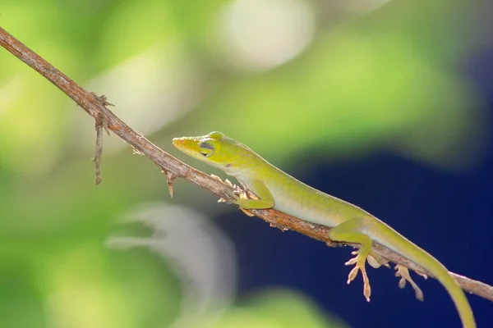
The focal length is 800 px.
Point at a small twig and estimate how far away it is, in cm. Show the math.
Pixel: (99, 146)
Edge pixels: (97, 184), (101, 115)
Size in the image = √((101 - 97)² + (184 - 115)²) = 69 px
True size ≈ 1.6 cm
Distance from the camera = focal length × true size / size in the image = 800 × 1.6 / 69 = 18.6 cm
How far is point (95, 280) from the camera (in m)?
0.260
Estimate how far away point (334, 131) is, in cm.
26.3
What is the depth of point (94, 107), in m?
0.185
